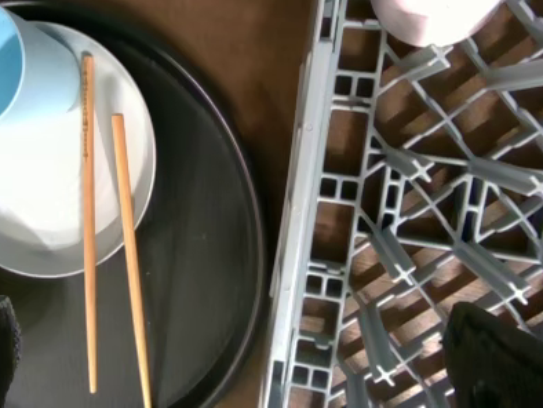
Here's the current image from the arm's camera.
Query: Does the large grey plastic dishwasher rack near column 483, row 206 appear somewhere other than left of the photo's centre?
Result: Yes
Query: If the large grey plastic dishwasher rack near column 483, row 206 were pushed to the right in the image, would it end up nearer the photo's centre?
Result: No
